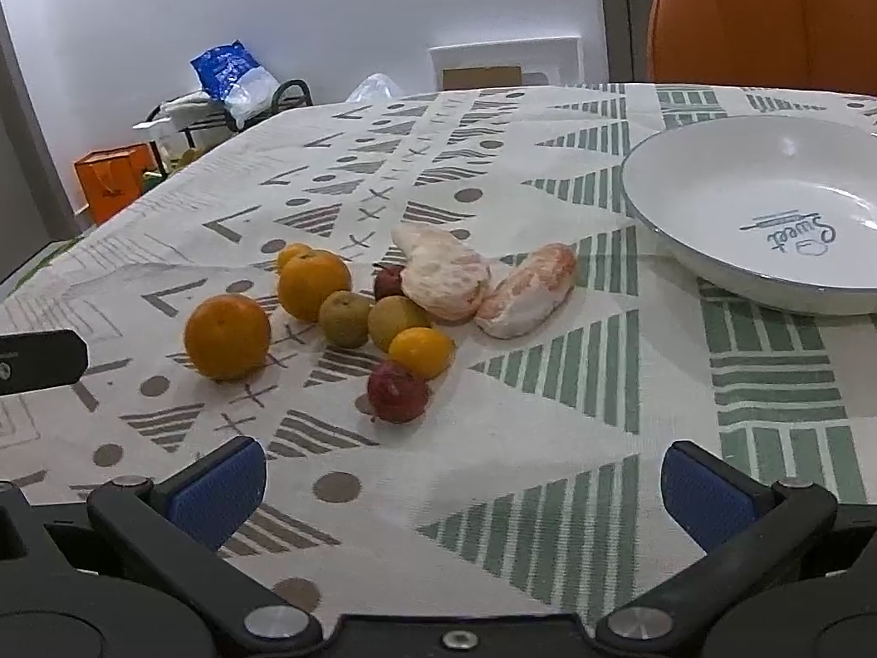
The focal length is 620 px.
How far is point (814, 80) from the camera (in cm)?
72.2
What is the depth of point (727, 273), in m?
0.24
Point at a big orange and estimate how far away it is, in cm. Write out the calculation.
Pixel: (227, 333)
Endpoints: (227, 294), (227, 380)
Apparent size = 380 − 294 = 86 px
Real size ≈ 4.1 cm
Distance = focal length × real size / apparent size = 620 × 4.1 / 86 = 29.6 cm
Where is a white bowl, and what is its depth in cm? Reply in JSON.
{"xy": [796, 213], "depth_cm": 32.4}
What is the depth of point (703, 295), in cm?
28.5
